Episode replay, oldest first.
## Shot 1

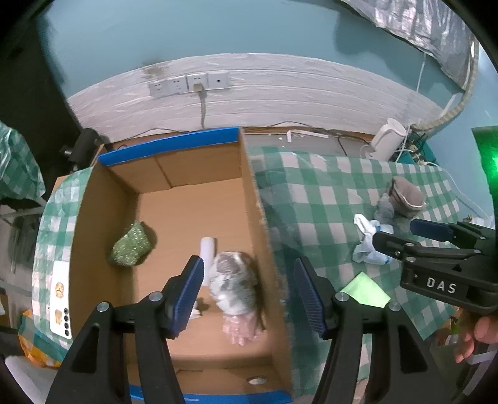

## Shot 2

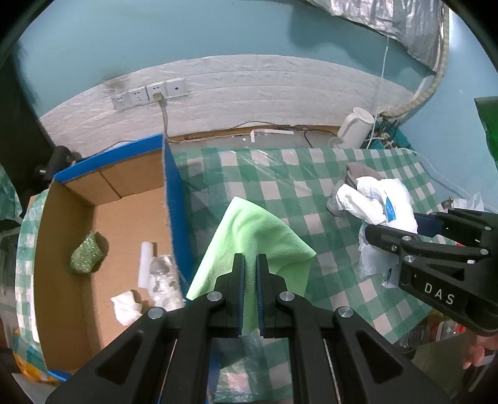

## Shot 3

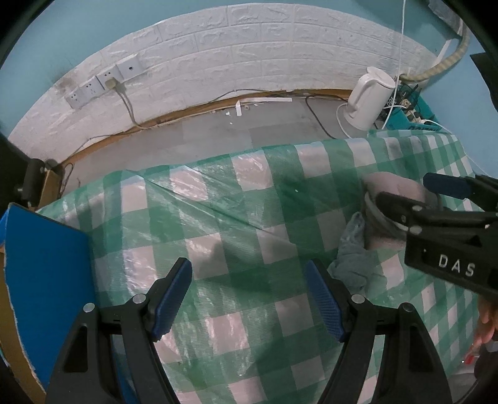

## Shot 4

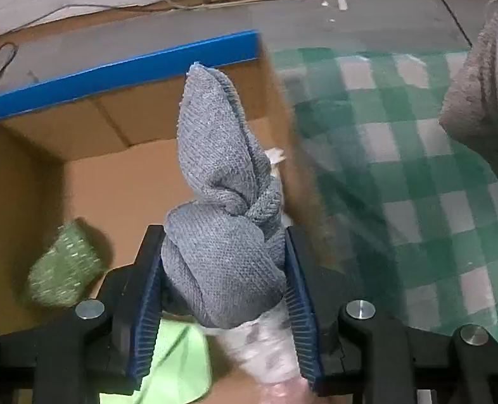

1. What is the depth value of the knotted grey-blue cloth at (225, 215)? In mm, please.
108 mm.
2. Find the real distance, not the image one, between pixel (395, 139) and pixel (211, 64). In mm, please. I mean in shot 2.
1123 mm.
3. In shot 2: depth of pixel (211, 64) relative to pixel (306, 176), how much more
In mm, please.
232 mm.
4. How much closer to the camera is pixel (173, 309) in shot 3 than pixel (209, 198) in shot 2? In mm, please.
215 mm.
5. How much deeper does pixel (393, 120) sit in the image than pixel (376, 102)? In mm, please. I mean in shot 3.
96 mm.
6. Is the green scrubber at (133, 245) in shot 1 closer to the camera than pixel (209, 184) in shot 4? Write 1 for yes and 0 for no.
0
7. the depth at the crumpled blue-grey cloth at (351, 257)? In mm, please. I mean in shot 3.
132 mm.
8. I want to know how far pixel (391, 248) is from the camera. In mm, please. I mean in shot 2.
110 mm.
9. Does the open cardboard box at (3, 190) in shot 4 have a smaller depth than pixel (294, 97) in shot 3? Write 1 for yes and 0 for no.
1
